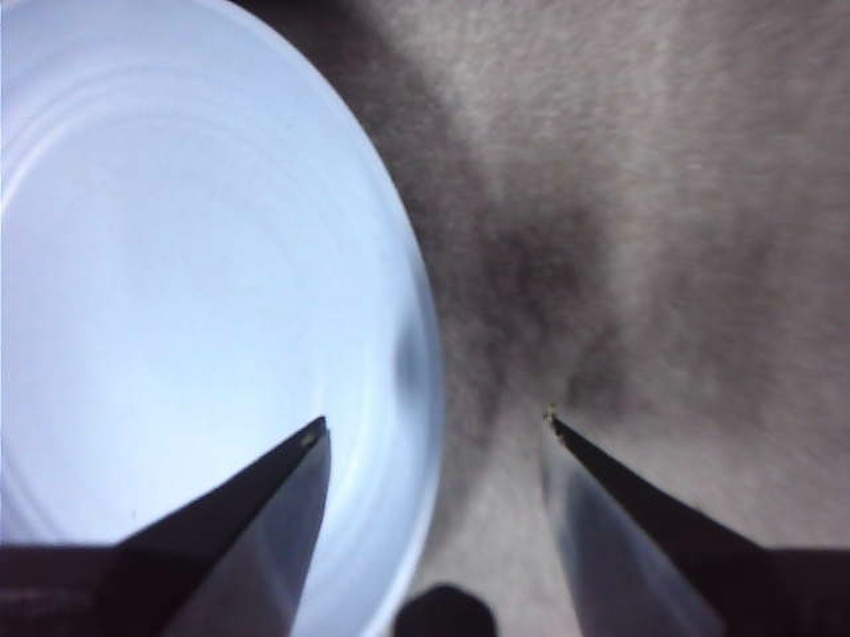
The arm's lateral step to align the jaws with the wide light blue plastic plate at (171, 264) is 7.6 cm left.
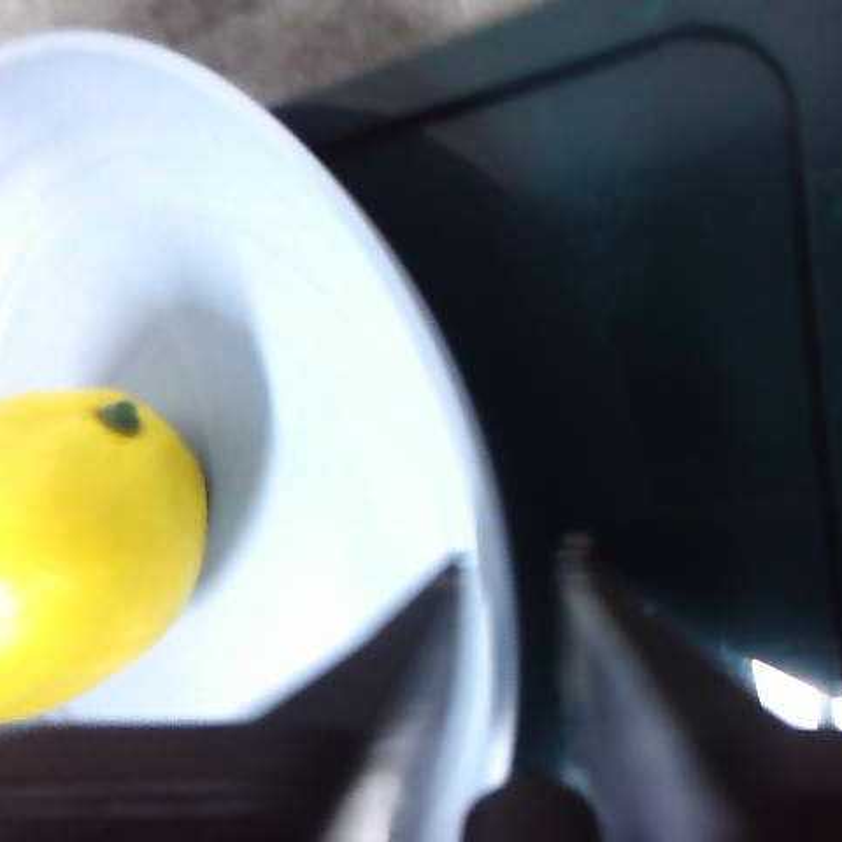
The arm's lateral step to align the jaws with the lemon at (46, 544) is 7.8 cm left.
